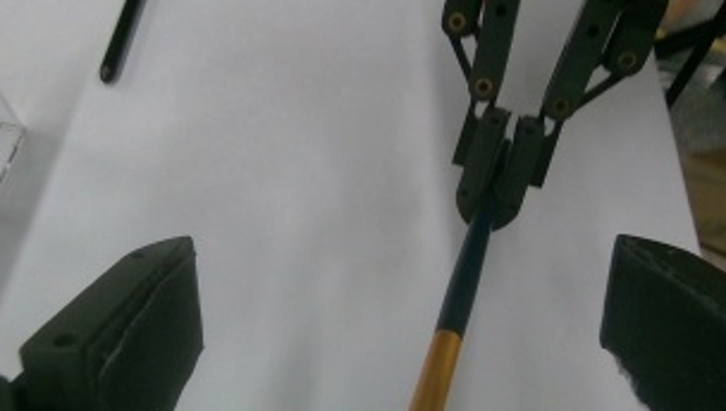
Relative to the camera, the surface at (583, 249) sits at a depth of 24 centimeters.
Comparing how far the surface at (397, 5) and the thin brush at (459, 292) are from the camera, the farther is the surface at (397, 5).
The z-distance from the camera to the surface at (722, 151) is 50 centimeters.
